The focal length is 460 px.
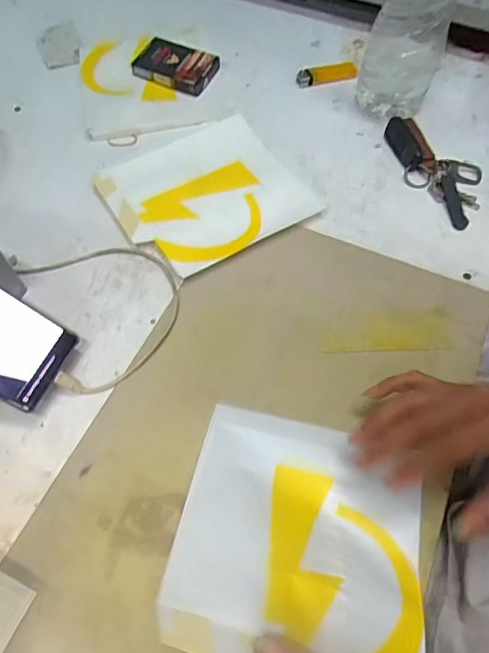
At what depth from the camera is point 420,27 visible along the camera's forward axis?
1.646 ft

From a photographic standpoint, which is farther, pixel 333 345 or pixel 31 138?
pixel 31 138

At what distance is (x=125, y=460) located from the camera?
14.58 inches

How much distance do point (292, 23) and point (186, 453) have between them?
2.126ft

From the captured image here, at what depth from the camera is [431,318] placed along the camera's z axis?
44.2 cm

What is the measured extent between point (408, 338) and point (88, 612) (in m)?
0.339

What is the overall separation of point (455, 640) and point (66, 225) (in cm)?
52.0

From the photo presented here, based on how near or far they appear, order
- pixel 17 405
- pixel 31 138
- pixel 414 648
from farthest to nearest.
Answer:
pixel 31 138 > pixel 17 405 > pixel 414 648

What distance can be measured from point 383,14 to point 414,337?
351mm

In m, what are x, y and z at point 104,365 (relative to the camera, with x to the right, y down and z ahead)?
(-0.126, 0.035, 0.414)

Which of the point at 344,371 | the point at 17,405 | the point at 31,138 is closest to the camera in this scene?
the point at 17,405

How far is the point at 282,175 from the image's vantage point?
1.727 feet

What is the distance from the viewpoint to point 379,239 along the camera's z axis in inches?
19.09

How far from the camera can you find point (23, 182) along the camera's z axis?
530 mm

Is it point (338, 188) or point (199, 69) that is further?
point (199, 69)

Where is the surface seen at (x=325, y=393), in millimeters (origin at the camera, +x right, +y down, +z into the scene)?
(70, 58, 401)

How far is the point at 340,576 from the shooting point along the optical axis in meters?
0.300

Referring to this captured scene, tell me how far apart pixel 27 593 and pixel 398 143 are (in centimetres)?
56.3

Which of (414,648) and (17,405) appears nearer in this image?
(414,648)

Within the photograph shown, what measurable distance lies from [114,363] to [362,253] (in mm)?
269

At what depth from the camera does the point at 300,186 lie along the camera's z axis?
0.524 meters

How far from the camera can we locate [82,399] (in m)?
0.397

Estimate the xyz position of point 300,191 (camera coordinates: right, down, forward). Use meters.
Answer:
(0.063, -0.153, 0.521)
